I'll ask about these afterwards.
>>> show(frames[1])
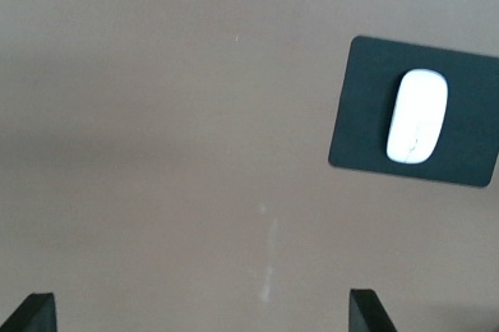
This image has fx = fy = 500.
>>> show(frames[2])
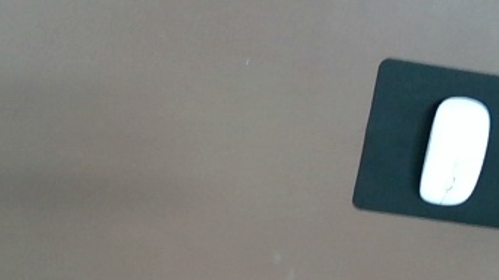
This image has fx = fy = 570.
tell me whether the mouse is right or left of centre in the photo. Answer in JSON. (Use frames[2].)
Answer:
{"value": "right"}
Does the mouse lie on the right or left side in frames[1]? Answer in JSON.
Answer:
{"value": "right"}
